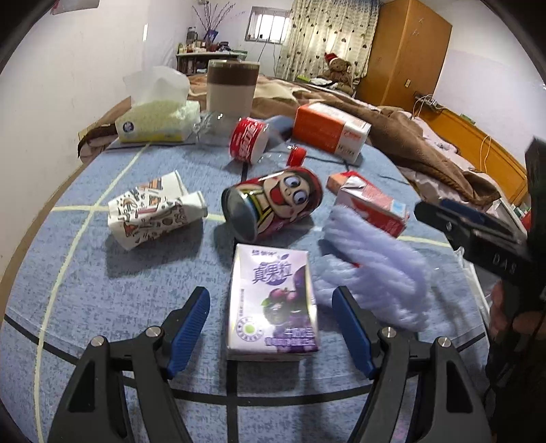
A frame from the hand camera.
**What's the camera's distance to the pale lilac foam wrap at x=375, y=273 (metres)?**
0.130 metres

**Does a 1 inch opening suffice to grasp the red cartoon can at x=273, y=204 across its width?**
No

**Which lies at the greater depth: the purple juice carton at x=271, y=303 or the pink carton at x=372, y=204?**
The pink carton

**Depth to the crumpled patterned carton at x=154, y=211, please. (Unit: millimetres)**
133 millimetres

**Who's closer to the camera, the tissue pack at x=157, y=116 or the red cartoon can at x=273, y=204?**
The red cartoon can

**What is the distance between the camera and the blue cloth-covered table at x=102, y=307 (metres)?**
0.114 metres

